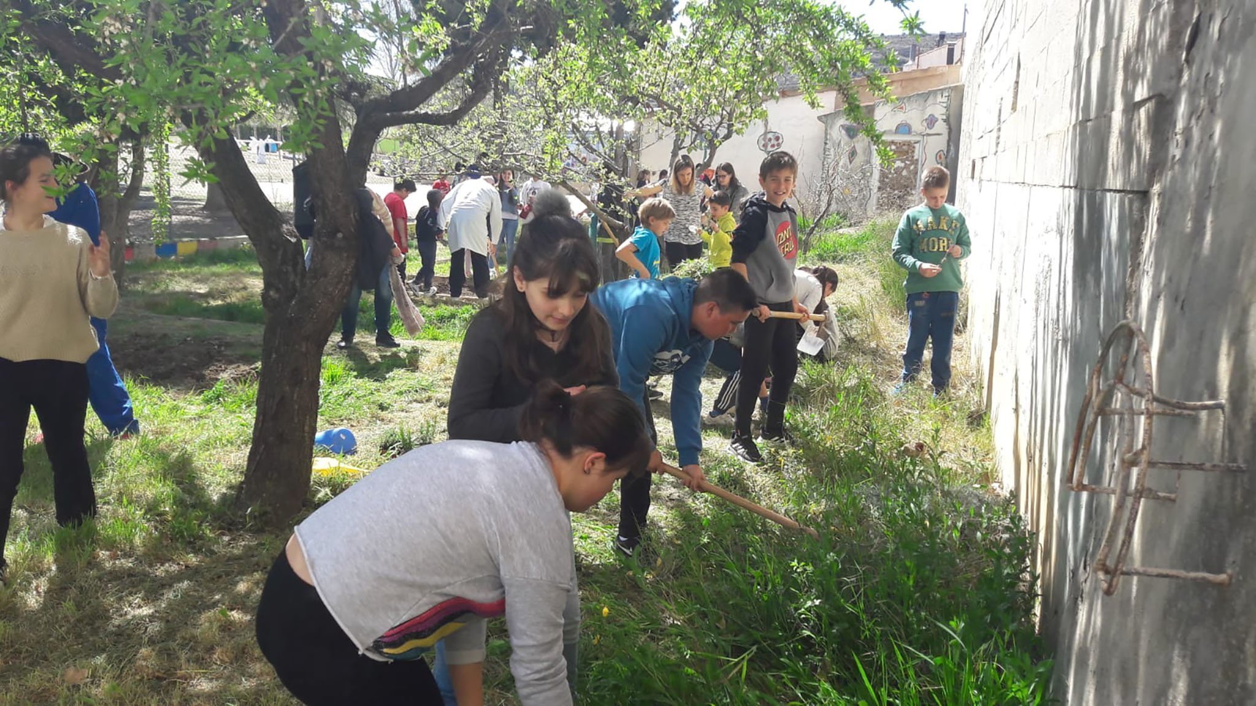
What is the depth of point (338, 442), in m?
5.46
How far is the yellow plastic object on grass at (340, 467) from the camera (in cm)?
495.3
